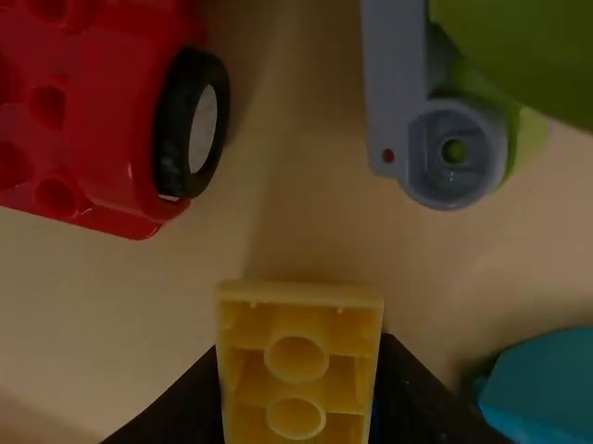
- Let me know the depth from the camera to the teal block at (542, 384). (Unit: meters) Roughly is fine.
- Somewhere near 0.08 m.
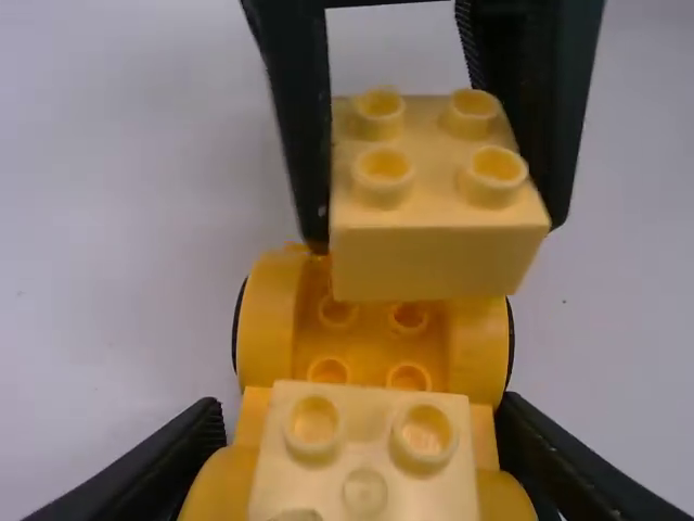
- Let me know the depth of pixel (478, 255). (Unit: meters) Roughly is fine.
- Somewhere near 0.07 m.
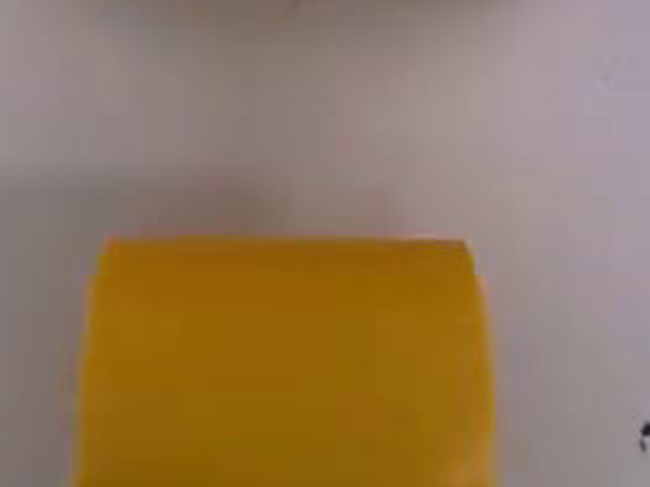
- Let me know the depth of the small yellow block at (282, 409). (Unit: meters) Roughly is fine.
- Somewhere near 0.07 m.
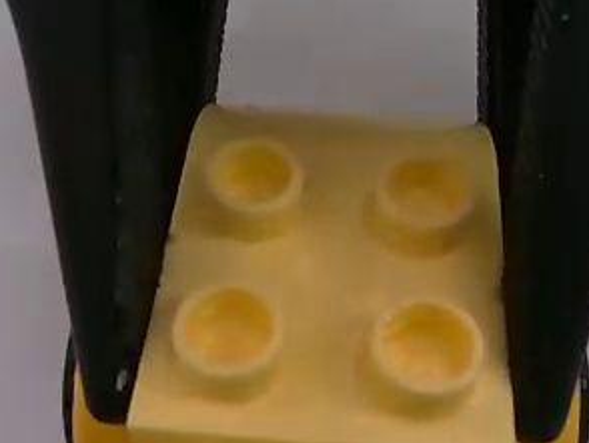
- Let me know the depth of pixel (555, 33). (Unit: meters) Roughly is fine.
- Somewhere near 0.06 m.
